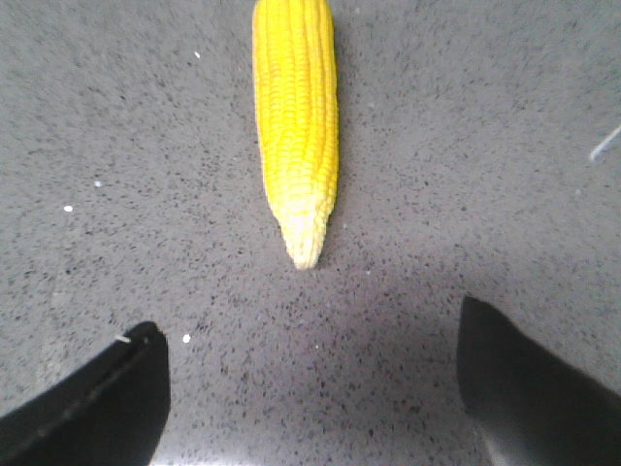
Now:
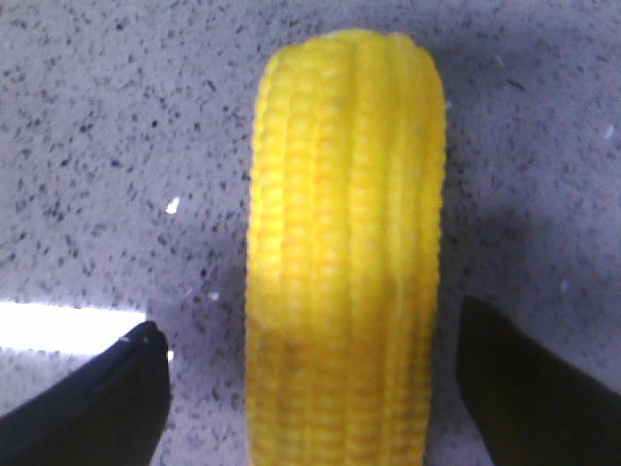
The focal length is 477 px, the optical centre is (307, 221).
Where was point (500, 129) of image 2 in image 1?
[366, 36]
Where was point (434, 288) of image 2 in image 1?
[330, 56]
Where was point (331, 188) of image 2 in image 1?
[283, 15]
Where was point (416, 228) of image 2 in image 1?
[318, 29]
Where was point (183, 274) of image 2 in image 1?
[222, 101]
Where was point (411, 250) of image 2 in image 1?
[317, 36]
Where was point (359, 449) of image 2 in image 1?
[303, 101]
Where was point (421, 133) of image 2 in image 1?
[316, 0]
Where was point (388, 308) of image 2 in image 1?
[309, 53]
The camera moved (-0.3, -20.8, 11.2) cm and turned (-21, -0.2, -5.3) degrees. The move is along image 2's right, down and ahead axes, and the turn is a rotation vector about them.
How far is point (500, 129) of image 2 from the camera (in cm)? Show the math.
Same point in image 1: (366, 36)
Lens distortion: small
Without the rotation = (366, 36) rotated by (21, 0.2, 5.3) degrees = (414, -202)
Disparity in y = -202 - 129 = -331 px
Pixels from centre = -202 - 221 = -423 px
Depth = (focal length * move down - pixels from centre * move ahead) / disparity = (477 * (-20.8) - (-423) * 11.2) / (-331) = (-9921.6 - (-4737.6)) / (-331) = -5184 / (-331) = 15.7 cm
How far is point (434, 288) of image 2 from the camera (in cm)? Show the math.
Same point in image 1: (330, 56)
Lens distortion: small
Without the rotation = (330, 56) rotated by (21, 0.2, 5.3) degrees = (365, -176)
Disparity in y = -176 - 288 = -464 px
Pixels from centre = -176 - 221 = -397 px
Depth = (focal length * move down - pixels from centre * move ahead) / disparity = (477 * (-20.8) - (-397) * 11.2) / (-464) = (-9921.6 - (-4446.4)) / (-464) = -5475.2 / (-464) = 11.8 cm
